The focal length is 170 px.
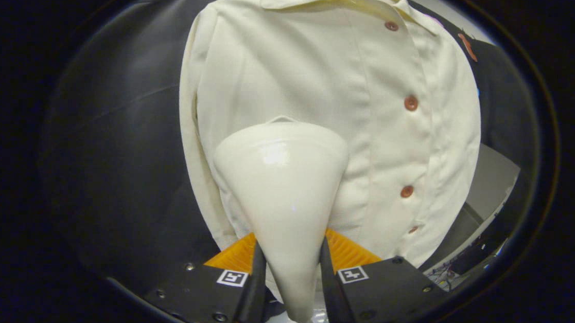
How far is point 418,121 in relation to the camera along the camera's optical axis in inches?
4.65

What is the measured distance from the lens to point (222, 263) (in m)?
0.077

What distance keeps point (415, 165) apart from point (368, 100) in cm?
9.3

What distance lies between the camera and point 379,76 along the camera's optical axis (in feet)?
0.361

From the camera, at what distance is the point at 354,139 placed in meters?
0.132

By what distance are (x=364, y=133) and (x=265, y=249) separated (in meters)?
0.132

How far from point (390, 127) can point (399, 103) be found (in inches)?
1.15

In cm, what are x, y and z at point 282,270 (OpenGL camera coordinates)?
(-0.5, -9.0, -9.4)

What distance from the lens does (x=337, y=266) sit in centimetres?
7.3

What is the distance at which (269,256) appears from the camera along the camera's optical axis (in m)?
0.098

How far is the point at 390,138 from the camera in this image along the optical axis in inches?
5.03

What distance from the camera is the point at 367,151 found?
0.134 meters

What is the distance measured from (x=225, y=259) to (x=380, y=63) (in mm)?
211

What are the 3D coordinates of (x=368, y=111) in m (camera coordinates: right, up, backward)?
(0.069, 0.048, -0.123)

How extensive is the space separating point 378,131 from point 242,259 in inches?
6.13

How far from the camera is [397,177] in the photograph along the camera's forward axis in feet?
0.455

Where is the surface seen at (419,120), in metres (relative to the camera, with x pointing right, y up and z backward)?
(0.127, 0.044, -0.118)

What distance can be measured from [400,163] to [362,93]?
0.278 feet
